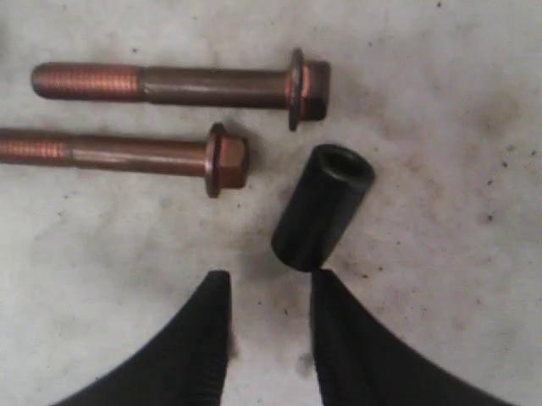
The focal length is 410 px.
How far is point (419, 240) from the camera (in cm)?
14.1
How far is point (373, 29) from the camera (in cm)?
11.6
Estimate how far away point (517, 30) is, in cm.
11.7
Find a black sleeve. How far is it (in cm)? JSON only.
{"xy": [323, 208], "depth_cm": 11.9}
